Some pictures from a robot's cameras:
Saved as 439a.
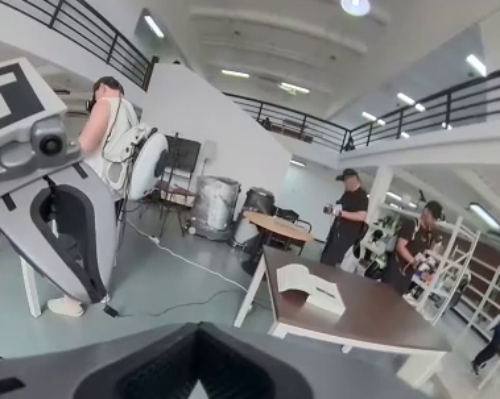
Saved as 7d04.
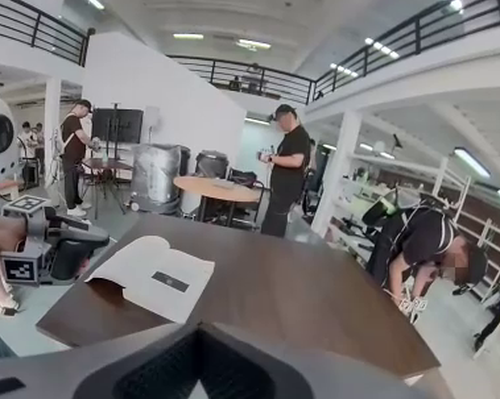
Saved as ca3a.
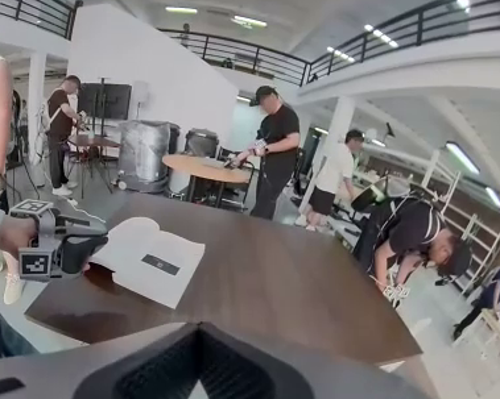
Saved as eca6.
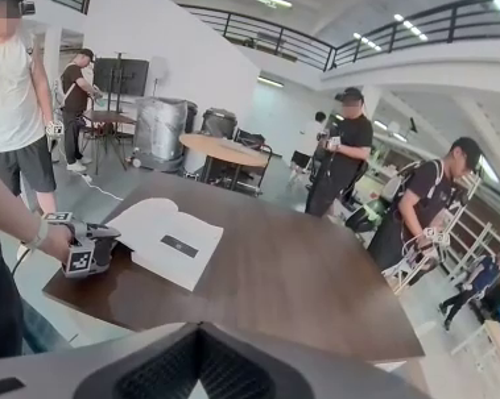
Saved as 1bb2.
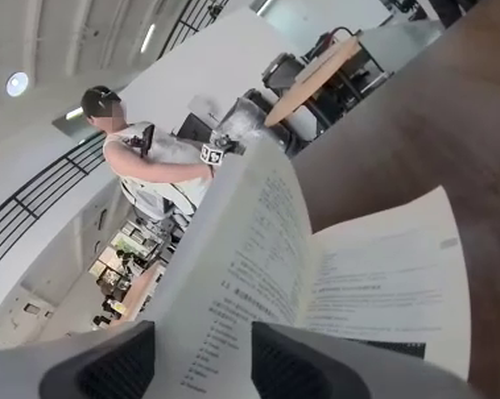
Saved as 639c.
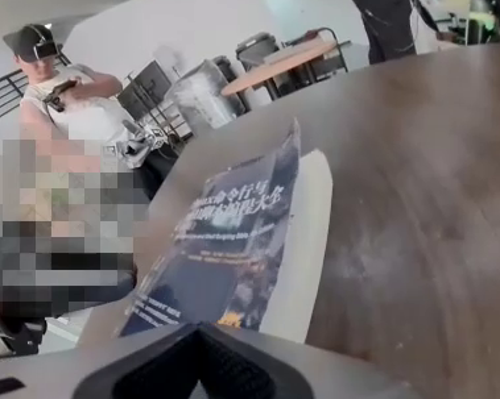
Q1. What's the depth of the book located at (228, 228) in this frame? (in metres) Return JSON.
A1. {"result_m": 0.20}

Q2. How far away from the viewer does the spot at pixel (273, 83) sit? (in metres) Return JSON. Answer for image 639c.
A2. {"result_m": 1.46}

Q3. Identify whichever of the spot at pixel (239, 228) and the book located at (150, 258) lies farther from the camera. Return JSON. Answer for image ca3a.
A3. {"result": "spot at pixel (239, 228)"}

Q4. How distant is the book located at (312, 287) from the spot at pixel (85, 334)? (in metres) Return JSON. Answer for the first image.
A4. {"result_m": 1.43}

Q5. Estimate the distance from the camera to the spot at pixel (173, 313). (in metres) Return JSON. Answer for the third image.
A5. {"result_m": 0.40}

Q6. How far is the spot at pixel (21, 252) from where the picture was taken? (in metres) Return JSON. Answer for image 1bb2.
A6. {"result_m": 1.98}

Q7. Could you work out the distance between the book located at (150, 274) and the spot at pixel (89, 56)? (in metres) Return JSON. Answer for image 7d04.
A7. {"result_m": 5.85}

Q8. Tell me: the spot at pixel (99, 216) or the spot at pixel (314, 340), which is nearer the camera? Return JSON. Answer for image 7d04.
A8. {"result": "spot at pixel (314, 340)"}

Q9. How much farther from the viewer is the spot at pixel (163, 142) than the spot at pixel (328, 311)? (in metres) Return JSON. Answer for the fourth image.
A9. {"result_m": 2.10}

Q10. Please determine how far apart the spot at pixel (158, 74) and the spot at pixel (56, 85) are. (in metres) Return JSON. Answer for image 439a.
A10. {"result_m": 2.59}

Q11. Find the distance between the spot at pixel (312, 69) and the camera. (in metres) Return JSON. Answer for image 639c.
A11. {"result_m": 1.54}

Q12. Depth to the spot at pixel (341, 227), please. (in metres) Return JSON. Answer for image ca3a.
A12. {"result_m": 3.13}

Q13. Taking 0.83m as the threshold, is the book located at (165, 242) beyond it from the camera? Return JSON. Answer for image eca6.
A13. {"result": false}

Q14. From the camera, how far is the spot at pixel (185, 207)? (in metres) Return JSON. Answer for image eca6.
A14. {"result_m": 0.77}

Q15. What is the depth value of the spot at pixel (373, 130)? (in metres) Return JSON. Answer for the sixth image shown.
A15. {"result_m": 0.28}

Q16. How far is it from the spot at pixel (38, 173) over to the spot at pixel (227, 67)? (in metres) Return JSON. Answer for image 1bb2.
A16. {"result_m": 4.46}

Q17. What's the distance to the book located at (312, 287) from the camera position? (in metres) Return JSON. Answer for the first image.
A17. {"result_m": 0.93}

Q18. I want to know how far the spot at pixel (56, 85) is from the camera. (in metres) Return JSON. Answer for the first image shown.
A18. {"result_m": 2.88}

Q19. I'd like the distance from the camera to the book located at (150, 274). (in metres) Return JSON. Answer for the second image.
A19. {"result_m": 0.48}

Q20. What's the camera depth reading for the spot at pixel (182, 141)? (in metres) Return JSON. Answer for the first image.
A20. {"result_m": 4.43}

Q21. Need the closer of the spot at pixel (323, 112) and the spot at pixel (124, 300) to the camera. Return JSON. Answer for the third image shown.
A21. {"result": "spot at pixel (124, 300)"}

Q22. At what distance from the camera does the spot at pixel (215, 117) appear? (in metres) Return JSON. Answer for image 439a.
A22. {"result_m": 4.69}

